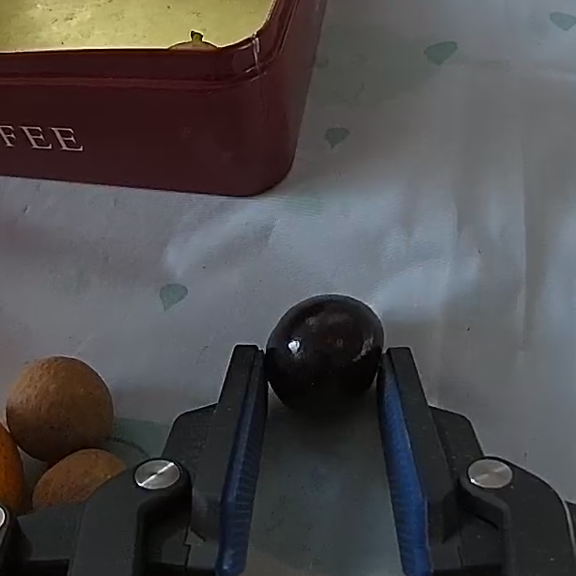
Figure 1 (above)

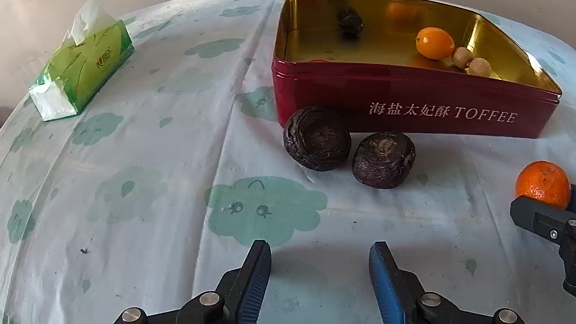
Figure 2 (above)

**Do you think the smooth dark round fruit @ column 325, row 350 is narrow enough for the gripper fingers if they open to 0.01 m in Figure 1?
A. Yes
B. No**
B

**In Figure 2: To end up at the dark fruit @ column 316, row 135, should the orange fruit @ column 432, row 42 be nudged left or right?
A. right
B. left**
B

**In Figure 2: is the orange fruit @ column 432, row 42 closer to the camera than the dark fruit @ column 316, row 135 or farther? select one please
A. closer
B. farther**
B

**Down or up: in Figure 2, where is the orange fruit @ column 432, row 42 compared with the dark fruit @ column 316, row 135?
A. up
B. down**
A

